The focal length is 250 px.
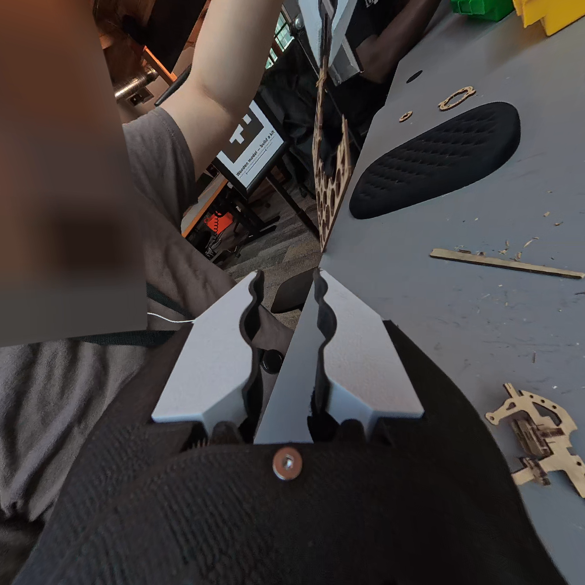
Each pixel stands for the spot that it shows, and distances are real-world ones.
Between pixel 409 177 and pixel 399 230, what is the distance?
0.069 m

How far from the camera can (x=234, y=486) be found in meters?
0.047

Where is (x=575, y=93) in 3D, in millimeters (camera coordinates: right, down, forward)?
(260, -183, 226)

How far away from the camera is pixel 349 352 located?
0.265ft

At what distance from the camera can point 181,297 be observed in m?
0.312

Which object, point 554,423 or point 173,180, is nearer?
point 554,423

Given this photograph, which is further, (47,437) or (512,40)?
(512,40)

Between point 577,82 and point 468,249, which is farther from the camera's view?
point 577,82

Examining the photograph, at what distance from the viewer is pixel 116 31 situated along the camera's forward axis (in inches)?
159.65

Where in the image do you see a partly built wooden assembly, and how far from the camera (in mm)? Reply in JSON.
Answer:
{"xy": [535, 437], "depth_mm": 106}

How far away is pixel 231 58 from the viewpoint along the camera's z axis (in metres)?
0.316

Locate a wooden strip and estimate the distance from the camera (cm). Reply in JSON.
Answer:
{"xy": [506, 262], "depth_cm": 17.5}

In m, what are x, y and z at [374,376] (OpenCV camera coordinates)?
(0.024, 0.025, 0.073)

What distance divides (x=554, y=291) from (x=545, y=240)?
0.144ft

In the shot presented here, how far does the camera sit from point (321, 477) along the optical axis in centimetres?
4.8

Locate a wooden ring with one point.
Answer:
(455, 98)

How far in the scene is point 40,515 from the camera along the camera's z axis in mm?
189

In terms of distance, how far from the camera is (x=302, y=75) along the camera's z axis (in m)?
1.161

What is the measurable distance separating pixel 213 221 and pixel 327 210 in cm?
384.7

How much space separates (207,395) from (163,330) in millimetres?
236
